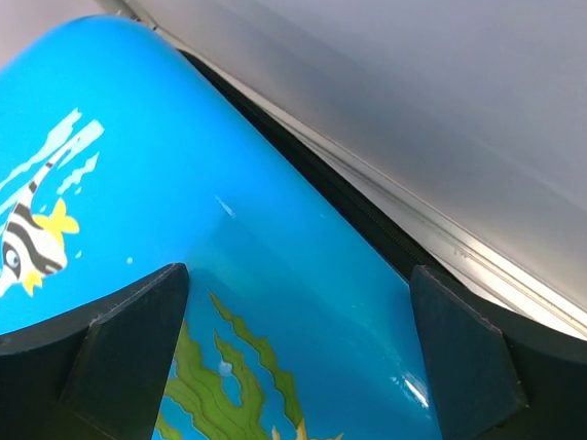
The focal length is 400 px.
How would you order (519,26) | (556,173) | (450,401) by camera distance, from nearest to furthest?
(450,401), (519,26), (556,173)

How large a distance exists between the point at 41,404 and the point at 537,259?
13.37 inches

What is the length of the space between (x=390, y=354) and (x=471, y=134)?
0.444 feet

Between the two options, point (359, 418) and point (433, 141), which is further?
point (433, 141)

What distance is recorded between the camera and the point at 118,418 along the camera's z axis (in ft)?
0.32

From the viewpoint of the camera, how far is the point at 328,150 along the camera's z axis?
0.40 m

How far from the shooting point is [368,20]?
0.640 ft

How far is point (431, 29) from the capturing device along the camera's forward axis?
0.17 m

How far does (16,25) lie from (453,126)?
1.415 feet

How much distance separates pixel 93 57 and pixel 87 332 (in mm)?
173

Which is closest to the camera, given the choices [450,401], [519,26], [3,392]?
[3,392]

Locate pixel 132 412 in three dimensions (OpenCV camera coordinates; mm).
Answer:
(-42, 50, 104)

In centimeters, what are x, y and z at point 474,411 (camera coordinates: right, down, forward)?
(4.3, 4.5, 9.2)

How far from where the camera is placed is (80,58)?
0.688 ft

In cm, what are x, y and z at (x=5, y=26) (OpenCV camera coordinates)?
(-28.0, -18.9, 40.0)

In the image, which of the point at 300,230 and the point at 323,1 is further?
the point at 323,1

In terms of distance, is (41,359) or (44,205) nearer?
(41,359)

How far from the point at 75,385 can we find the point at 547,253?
31.1cm

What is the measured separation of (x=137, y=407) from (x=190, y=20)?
35.3 centimetres

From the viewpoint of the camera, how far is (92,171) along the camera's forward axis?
0.635ft

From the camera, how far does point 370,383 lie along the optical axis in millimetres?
150

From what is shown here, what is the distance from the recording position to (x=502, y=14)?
0.14 metres

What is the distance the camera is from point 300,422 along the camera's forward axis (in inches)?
6.27
